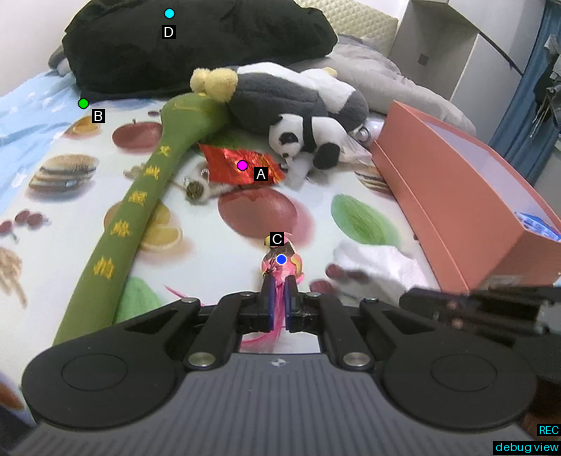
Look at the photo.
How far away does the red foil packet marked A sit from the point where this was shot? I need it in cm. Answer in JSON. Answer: {"answer_cm": 29.8}
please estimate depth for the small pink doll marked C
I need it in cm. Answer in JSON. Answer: {"answer_cm": 16.6}
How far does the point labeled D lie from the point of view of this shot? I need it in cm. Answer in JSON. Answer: {"answer_cm": 39.4}
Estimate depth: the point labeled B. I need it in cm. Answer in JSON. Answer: {"answer_cm": 37.5}
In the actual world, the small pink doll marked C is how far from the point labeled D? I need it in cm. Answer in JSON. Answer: {"answer_cm": 57.6}
